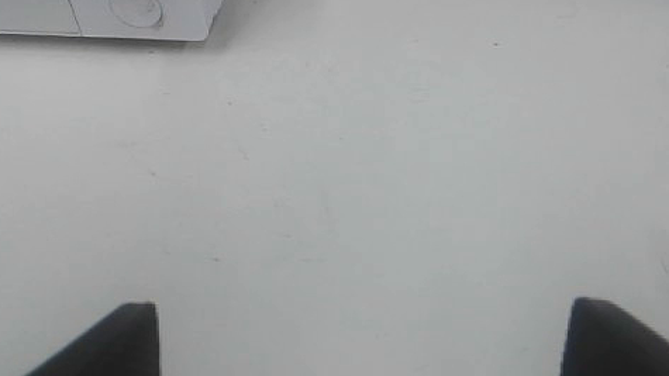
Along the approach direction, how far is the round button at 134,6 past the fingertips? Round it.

around 41cm

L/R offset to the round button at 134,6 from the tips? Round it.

15cm to the left

